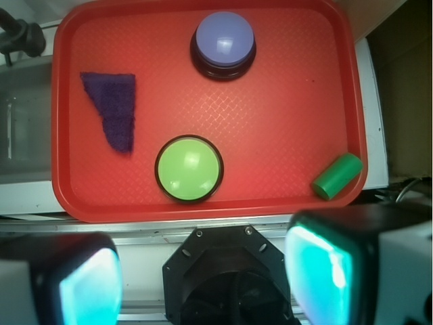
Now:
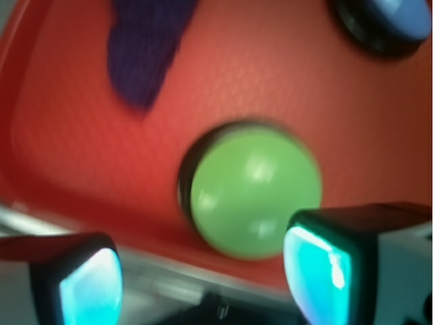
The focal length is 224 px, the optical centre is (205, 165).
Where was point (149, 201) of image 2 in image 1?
[147, 194]
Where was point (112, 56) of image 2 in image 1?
[106, 134]
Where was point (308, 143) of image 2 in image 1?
[214, 135]
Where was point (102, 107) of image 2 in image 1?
[110, 159]
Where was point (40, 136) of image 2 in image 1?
[85, 184]
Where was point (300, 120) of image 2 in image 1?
[205, 126]
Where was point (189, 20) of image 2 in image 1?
[134, 104]
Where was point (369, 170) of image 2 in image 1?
[254, 135]
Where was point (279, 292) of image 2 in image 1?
[228, 214]
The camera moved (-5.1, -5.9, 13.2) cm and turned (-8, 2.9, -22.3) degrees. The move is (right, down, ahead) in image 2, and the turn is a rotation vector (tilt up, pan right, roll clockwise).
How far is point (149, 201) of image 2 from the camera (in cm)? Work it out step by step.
In image 1: (147, 194)
Lens distortion: small
With the camera's turn undone = (147, 194) rotated by (8, -2.9, 22.3) degrees = (134, 137)
Shift in y = 137 - 201 = -64 px
Pixels from centre = 137 - 165 = -28 px
Depth = (focal length * move down - pixels from centre * move ahead) / shift = (224 * (-5.9) - (-28) * 13.2) / (-64) = (-1321.6 - (-369.6)) / (-64) = -952 / (-64) = 14.9 cm
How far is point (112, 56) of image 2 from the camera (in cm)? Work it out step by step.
In image 1: (106, 134)
Lens distortion: small
With the camera's turn undone = (106, 134) rotated by (8, -2.9, 22.3) degrees = (115, 61)
Shift in y = 61 - 56 = 5 px, too small to triangulate
Estimated depth ~ 12.2 cm
